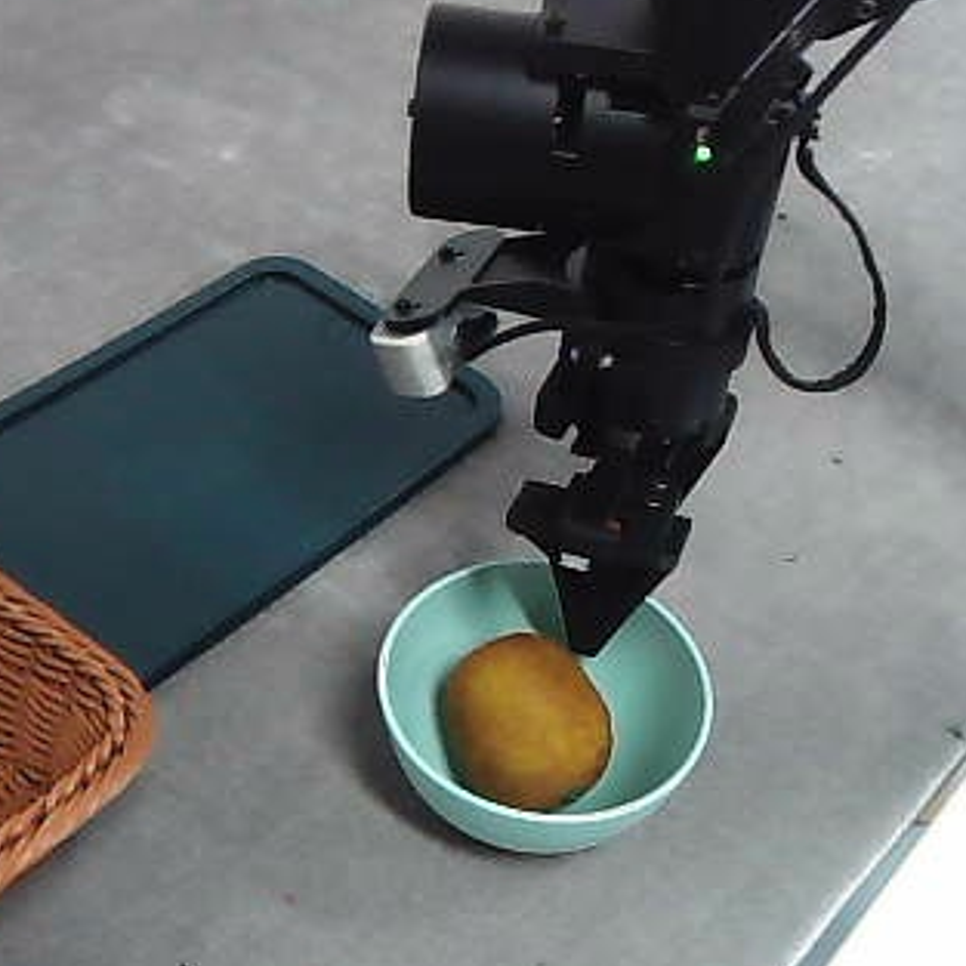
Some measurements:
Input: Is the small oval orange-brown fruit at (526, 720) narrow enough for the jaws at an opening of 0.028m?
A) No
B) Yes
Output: A) No
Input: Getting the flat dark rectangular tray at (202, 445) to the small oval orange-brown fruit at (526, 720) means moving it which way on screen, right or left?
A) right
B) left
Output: A) right
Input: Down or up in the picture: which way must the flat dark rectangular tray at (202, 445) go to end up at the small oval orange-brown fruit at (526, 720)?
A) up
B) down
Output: B) down
